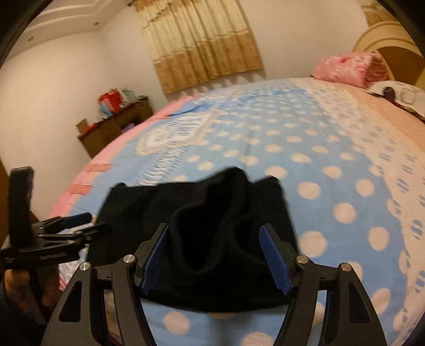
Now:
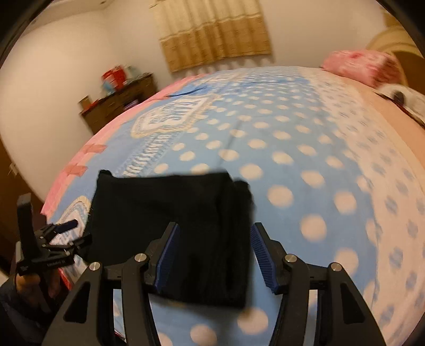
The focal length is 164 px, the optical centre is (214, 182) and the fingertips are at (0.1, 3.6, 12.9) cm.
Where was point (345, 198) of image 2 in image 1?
[364, 183]
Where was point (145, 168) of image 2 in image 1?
[161, 181]
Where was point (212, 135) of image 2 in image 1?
[226, 145]
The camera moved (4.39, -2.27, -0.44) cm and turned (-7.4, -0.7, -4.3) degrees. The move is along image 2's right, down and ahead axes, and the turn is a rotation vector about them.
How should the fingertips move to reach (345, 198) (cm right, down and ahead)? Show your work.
In image 1: (364, 183)
Lens distortion: large, but it mostly cancels out here
Corrected for the turn = (364, 183) rotated by (7.4, 0.7, 4.3) degrees = (368, 173)
Shift in y = 173 - 198 = -25 px
Pixels from centre = 173 - 182 = -9 px
Depth = (focal length * move down - pixels from centre * move ahead) / shift = (164 * (-2.27) - (-9) * (-0.44)) / (-25) = (-372.28 - 3.96) / (-25) = -376.24 / (-25) = 15.0 cm
Right of the camera ~ 15.8 cm
Down from the camera ~ 1.9 cm
From the fingertips = (right, down, depth) - fingertips = (15.8, 1.9, 15.0) - (0.1, 3.6, 12.9) = (15.7, -1.7, 2.1) cm
Would closing now pinch that exact spot? no
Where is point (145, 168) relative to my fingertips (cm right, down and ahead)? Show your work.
In image 1: (161, 181)
Lens distortion: too large to triangulate
Estimated depth ~ 32.6 cm
Right of the camera ~ -14.5 cm
Down from the camera ~ -3.0 cm
From the fingertips = (right, down, depth) - fingertips = (-14.5, -3.0, 32.6) - (0.1, 3.6, 12.9) = (-14.6, -6.6, 19.7) cm
Would closing now pinch that exact spot? no
